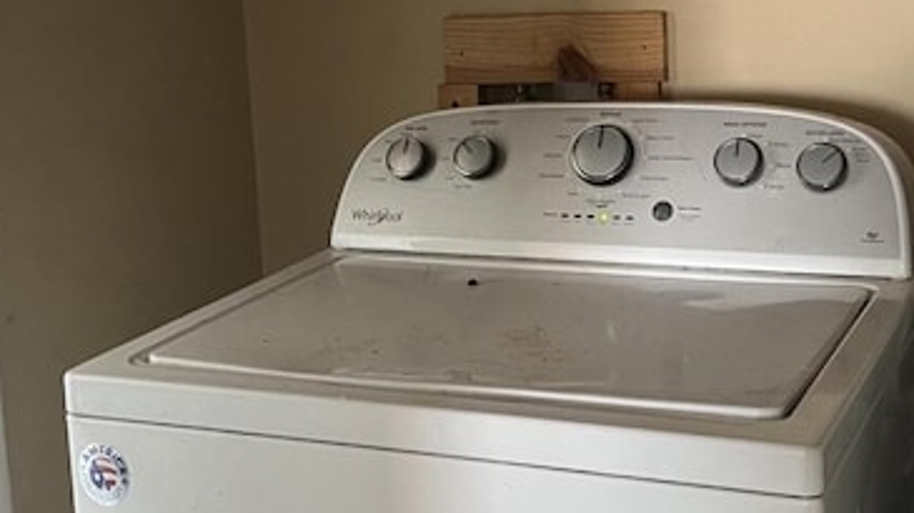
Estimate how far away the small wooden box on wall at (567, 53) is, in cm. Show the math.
Edge pixels: (442, 61), (669, 53)
True span ≈ 29.2 cm
Span in pixels = sqrt((669 - 442)^2 + (61 - 53)^2) = 227 px
Focal length ≈ 1560 px
Distance = focal length * true span / span in pixels = 1560 * 29.2 / 227 = 200.7 cm
